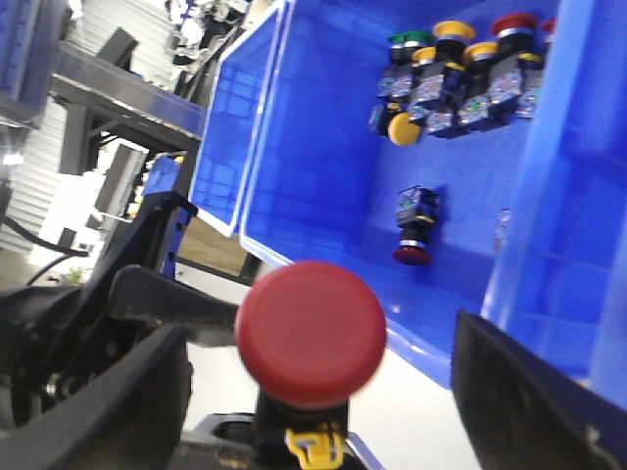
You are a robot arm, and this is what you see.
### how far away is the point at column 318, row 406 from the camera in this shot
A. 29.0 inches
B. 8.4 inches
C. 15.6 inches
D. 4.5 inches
D.

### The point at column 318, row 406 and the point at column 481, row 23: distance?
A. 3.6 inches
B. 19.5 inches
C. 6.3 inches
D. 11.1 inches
B.

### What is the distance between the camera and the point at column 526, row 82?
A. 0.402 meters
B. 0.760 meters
A.

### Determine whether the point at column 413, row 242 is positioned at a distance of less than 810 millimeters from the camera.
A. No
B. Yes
B.

